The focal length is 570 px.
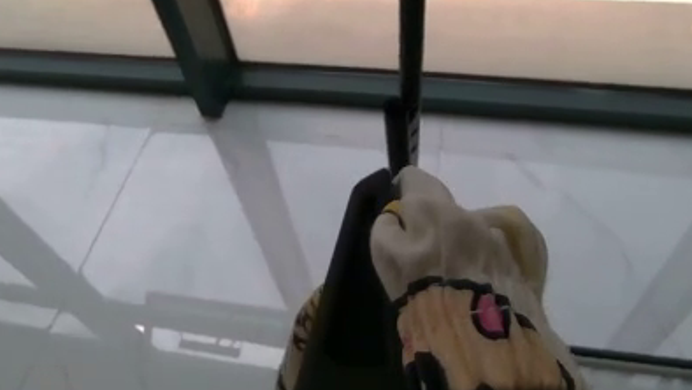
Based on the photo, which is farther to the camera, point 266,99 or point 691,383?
point 266,99

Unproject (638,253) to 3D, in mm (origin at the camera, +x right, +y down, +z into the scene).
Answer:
(539, 109, 1055)

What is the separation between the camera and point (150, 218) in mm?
1162

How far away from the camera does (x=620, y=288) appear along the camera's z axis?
1.026 m

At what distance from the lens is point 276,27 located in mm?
1277

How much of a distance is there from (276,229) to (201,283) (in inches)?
6.99

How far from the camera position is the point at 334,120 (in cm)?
126.8

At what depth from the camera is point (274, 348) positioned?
1019 millimetres

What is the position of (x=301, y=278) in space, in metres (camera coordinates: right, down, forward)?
(-0.084, 0.157, 1.082)

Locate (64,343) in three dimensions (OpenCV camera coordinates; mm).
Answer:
(-509, 268, 1029)

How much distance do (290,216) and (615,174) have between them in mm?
652

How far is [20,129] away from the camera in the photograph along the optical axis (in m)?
1.313

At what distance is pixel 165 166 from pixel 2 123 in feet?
1.417

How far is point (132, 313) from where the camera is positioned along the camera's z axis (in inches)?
41.52

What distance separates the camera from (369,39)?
1257mm

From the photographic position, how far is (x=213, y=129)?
4.183ft

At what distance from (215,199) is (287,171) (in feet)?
0.520

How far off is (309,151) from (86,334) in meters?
0.558

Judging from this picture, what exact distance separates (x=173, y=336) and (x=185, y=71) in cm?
53.9
